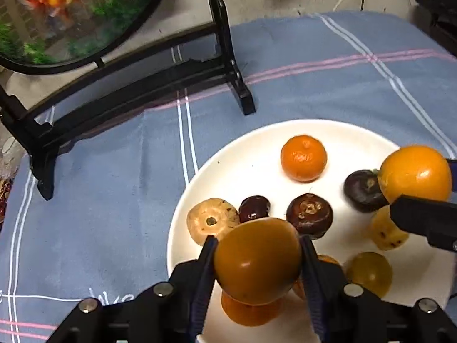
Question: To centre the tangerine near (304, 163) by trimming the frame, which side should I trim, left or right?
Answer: left

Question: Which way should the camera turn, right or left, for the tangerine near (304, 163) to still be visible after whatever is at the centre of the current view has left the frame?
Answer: right

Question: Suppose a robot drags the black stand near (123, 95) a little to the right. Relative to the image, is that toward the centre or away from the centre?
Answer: toward the centre

